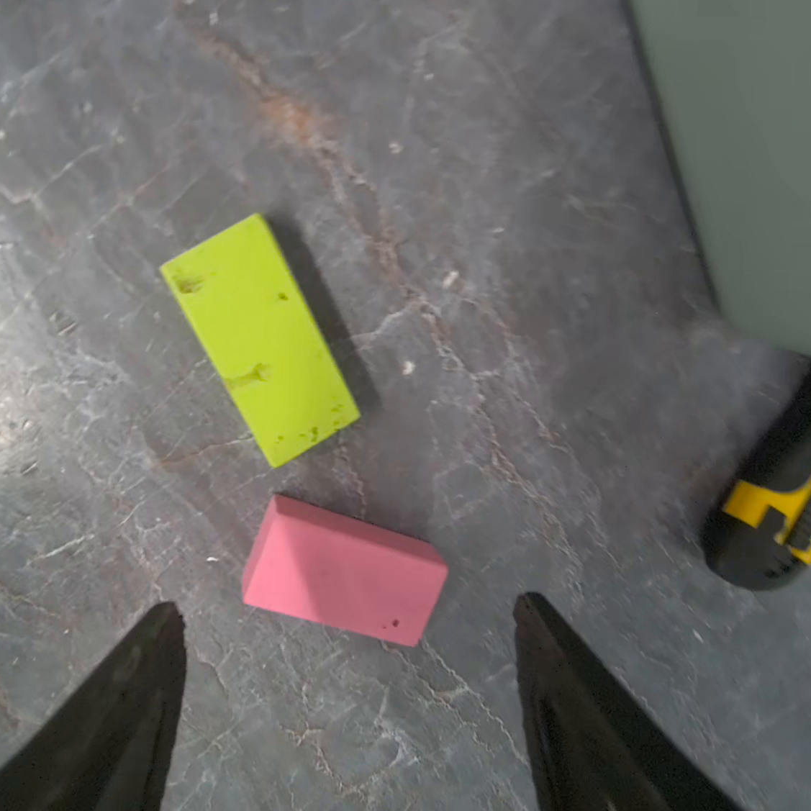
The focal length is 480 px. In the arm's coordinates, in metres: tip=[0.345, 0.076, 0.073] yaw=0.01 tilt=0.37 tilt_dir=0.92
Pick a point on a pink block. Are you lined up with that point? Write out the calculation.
Pink block: pixel (337, 572)
Going straight down, the gripper lands at: (306, 518)
Offset right in the image: about 0.009 m
Offset up in the image: about -0.017 m
Image right, in the arm's axes = (cos(yaw), sin(yaw)) = (cos(0.01), sin(0.01)) = (1.000, 0.010)
Image up, in the arm's axes = (-sin(yaw), cos(yaw)) = (-0.010, 1.000)
Move = offset right * image right + offset up * image up = 0.009 * (1.000, 0.010) + (-0.017) * (-0.010, 1.000) = (0.009, -0.017) m
Target = tip + move = (0.345, 0.076) + (0.009, -0.017) = (0.354, 0.059) m
Length of the move = sqrt(0.009^2 + (-0.017)^2) = 0.019 m
Lined up (within 0.02 m)? 0.019 < 0.02, so yes
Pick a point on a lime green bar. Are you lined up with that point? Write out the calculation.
Lime green bar: pixel (232, 281)
Going straight down, the gripper lands at: (306, 518)
Offset right in the image: about -0.019 m
Offset up in the image: about 0.064 m
Image right, in the arm's axes = (cos(yaw), sin(yaw)) = (cos(0.01), sin(0.01)) = (1.000, 0.010)
Image up, in the arm's axes = (-sin(yaw), cos(yaw)) = (-0.010, 1.000)
Move = offset right * image right + offset up * image up = -0.019 * (1.000, 0.010) + 0.064 * (-0.010, 1.000) = (-0.020, 0.064) m
Target = tip + move = (0.345, 0.076) + (-0.020, 0.064) = (0.325, 0.140) m
Length of the move = sqrt((-0.020)^2 + 0.064^2) = 0.067 m
Lined up (within 0.02 m)? 0.067 >= 0.02, so no
